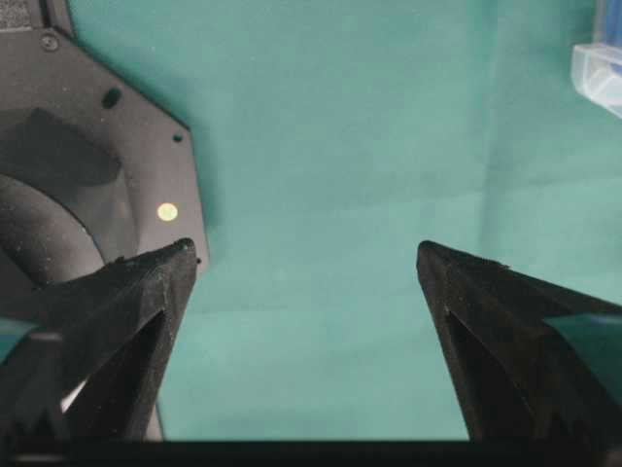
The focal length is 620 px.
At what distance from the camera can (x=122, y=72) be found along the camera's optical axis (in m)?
0.340

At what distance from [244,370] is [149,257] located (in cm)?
31.9

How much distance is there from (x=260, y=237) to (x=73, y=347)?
0.304 m

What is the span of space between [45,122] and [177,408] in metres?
0.230

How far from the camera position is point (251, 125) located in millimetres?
363

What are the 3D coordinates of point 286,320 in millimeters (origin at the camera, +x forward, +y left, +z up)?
(433, 10, -64)

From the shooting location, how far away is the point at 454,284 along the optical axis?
0.137 m

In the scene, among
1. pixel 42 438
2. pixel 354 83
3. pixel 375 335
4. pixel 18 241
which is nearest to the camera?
pixel 42 438

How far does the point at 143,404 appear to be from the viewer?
0.428 feet

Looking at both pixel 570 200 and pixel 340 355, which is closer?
pixel 570 200

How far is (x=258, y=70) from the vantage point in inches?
13.73

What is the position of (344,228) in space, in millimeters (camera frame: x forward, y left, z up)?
(404, -28, 1)

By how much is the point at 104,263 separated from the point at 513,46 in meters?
0.266

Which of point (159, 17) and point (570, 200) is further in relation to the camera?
point (570, 200)

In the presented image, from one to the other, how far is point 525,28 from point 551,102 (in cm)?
5.1

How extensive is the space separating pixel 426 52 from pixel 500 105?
2.37 inches

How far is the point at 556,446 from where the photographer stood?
9.1cm

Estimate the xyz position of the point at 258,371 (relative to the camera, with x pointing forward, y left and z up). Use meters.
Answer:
(0.451, 0.031, -0.103)

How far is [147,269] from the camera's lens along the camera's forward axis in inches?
5.24

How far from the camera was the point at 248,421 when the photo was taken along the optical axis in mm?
472

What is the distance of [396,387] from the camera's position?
0.475 metres

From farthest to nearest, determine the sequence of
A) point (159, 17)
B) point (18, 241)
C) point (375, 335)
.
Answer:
point (375, 335)
point (159, 17)
point (18, 241)

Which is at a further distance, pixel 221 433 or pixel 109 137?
pixel 221 433
